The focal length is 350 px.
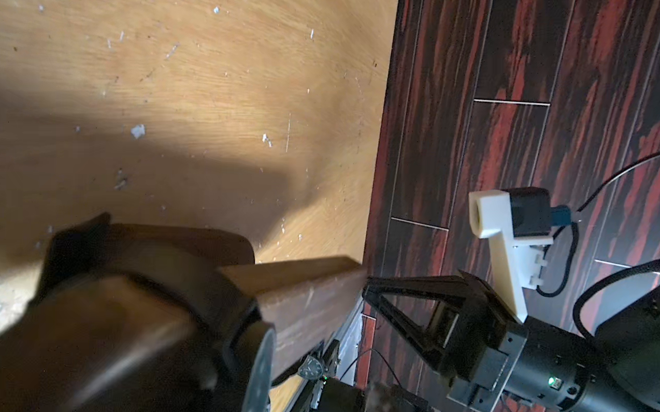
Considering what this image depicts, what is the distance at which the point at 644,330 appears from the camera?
0.236m

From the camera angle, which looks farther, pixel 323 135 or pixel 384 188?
pixel 384 188

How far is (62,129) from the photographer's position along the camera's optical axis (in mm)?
119

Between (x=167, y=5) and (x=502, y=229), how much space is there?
0.248m

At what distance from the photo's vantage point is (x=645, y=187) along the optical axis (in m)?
0.606

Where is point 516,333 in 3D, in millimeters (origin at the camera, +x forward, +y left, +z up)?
(248, -120, -78)

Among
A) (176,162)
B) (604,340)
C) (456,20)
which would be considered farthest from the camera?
(456,20)

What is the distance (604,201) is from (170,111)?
68.8 cm

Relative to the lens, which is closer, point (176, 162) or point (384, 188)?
point (176, 162)

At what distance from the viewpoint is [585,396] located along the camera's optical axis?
10.28 inches

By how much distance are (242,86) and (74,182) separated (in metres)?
0.126

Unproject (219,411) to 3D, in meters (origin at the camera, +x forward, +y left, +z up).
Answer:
(0.082, 0.027, -0.047)

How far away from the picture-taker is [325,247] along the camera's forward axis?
470 mm

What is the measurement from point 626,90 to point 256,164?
0.611 meters

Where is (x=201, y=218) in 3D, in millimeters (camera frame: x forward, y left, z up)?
(207, 80, -8)

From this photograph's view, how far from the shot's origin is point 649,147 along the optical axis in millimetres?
596

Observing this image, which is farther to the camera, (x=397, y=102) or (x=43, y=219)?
(x=397, y=102)

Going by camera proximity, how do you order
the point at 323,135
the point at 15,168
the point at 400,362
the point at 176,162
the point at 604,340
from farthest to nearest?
the point at 400,362
the point at 323,135
the point at 604,340
the point at 176,162
the point at 15,168

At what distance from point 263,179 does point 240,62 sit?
0.088m

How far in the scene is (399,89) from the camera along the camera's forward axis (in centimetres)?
68.5

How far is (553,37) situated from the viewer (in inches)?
23.85

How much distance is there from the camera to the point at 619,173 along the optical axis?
1.978 feet

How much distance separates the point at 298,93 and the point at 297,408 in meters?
0.366
